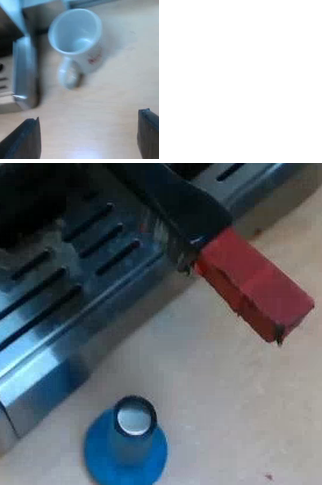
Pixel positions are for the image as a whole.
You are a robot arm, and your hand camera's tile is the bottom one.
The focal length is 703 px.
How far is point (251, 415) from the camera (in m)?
0.452
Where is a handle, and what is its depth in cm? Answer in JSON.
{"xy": [157, 188], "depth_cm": 29.7}
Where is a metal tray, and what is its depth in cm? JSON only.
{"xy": [22, 302], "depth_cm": 42.1}
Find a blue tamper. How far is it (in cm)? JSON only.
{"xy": [125, 443], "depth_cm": 37.7}
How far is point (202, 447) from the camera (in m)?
0.439
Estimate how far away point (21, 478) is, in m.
0.423
